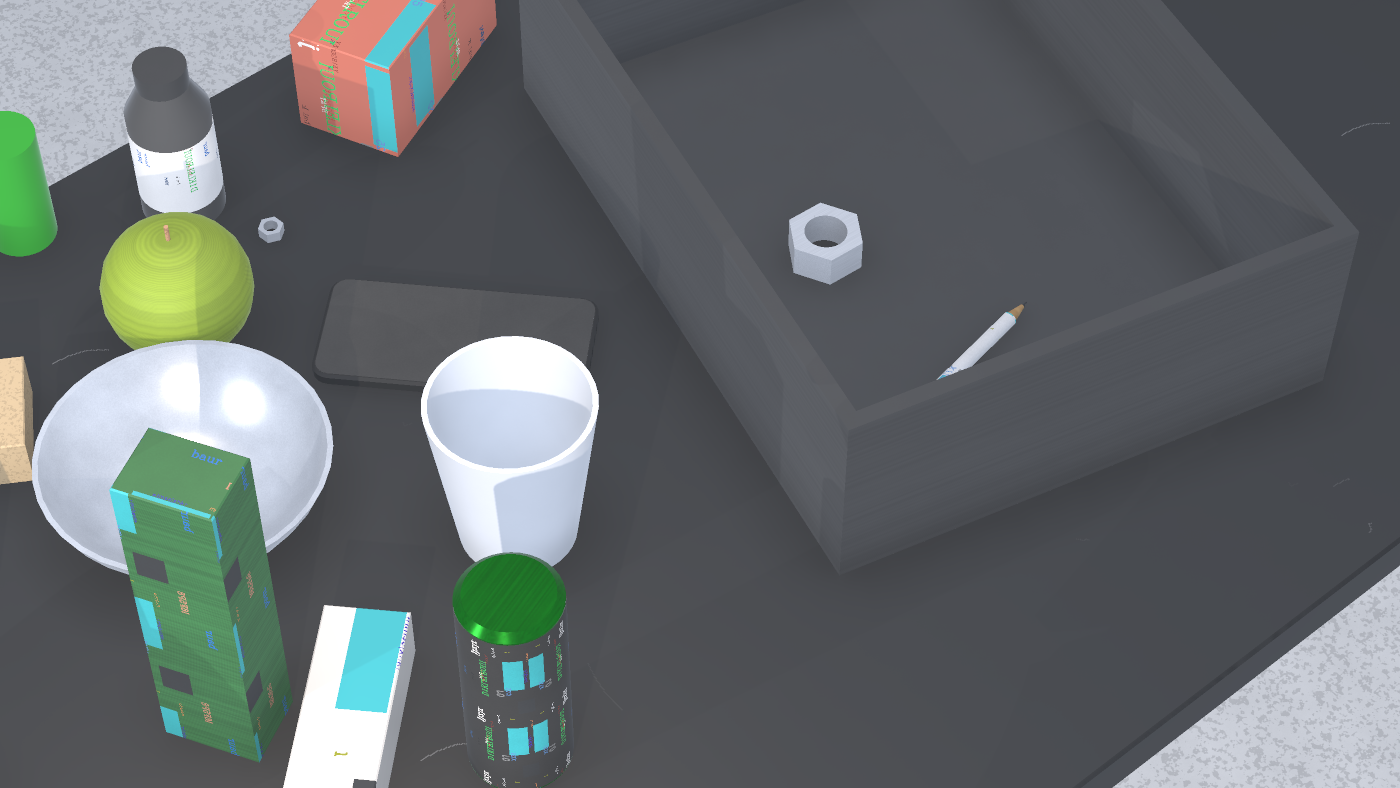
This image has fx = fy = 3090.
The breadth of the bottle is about 0.05 meters.
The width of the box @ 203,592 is 0.06 meters.
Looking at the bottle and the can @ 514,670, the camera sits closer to the can.
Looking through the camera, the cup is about 1.61 meters away.
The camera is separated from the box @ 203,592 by 1.43 meters.
